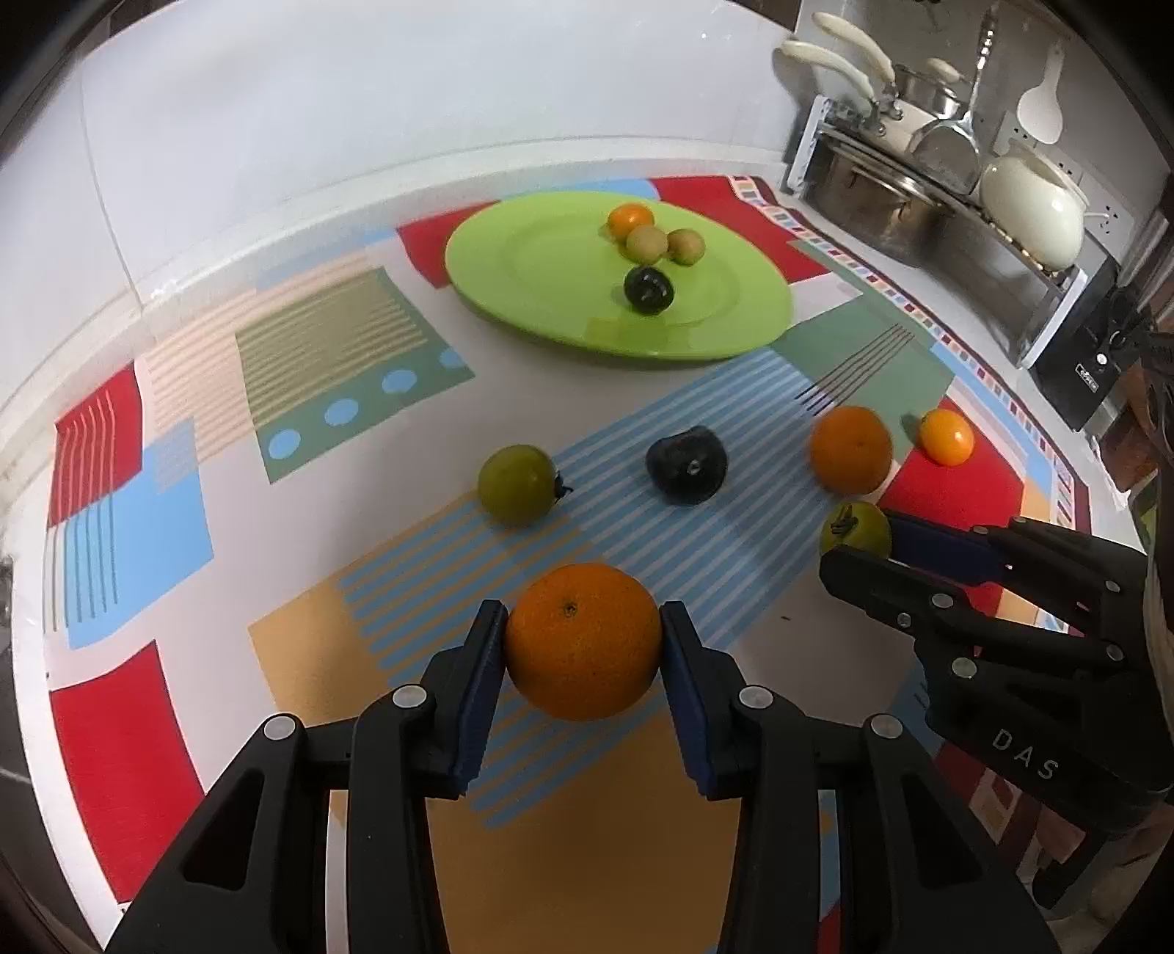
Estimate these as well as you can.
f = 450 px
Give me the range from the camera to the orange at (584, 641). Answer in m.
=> ~0.094 metres
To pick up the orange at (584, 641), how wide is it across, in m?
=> ~0.037 metres
